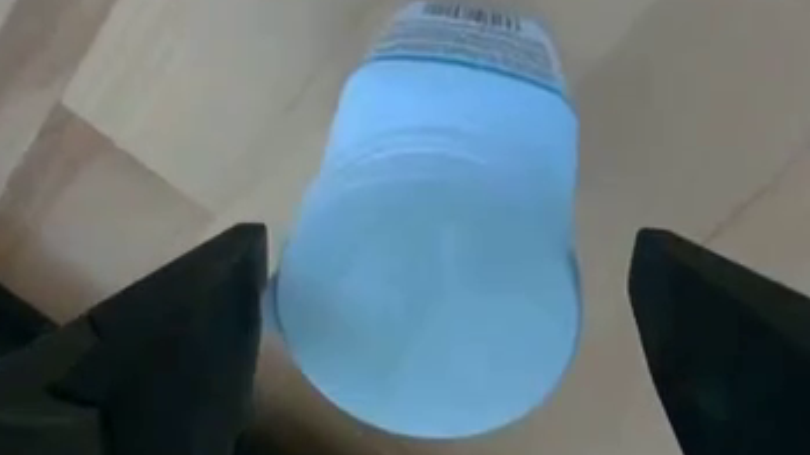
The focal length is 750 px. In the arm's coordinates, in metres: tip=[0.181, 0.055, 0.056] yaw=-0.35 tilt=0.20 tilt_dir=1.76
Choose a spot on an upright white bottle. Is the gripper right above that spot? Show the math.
Upright white bottle: at (432, 244)
Going straight down, the gripper lands at: (451, 261)
Error right in the picture ≈ -0.002 m
Error up in the picture ≈ 0.009 m
Picture right, in the arm's axes = (cos(yaw), sin(yaw)) = (cos(-0.35), sin(-0.35)) = (0.939, -0.343)
Picture up, in the arm's axes = (-sin(yaw), cos(yaw)) = (0.343, 0.939)
Move = error right · picture right + error up · picture up = -0.002 · (0.939, -0.343) + 0.009 · (0.343, 0.939) = (0.001, 0.009) m
Target = tip + move = (0.181, 0.055) + (0.001, 0.009) = (0.182, 0.064) m
Length of the move = √(0.001² + 0.009²) = 0.009 m
Lined up (within 0.02 m)? 0.009 < 0.02, so yes
